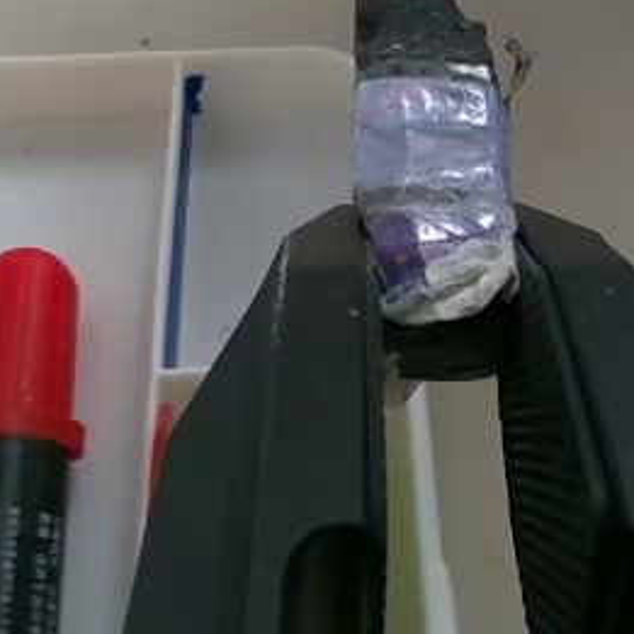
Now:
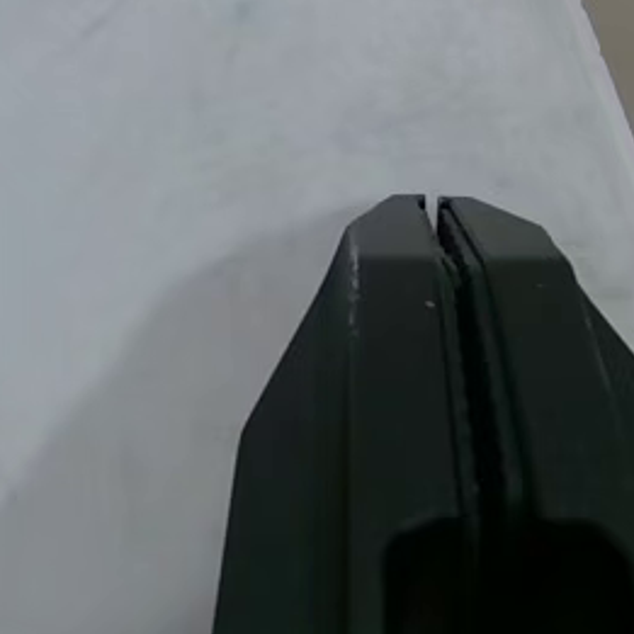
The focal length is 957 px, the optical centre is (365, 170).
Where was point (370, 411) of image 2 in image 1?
on the gripper
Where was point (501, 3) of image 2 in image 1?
out of view
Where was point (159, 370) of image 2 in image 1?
out of view
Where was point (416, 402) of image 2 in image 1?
on the gripper
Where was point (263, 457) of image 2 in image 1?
on the gripper
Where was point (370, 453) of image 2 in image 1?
on the gripper
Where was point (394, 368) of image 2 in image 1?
on the gripper
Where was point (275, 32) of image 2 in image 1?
out of view
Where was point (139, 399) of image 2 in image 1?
out of view
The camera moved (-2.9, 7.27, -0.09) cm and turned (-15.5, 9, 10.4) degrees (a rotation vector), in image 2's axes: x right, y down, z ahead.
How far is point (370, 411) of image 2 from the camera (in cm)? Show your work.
Match in image 1: it moves with the camera, so can't triangulate
Depth by eye ≈ 6.2 cm
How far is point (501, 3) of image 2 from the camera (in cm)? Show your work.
Match in image 1: out of view, so can't triangulate
Depth by eye ≈ 11.6 cm
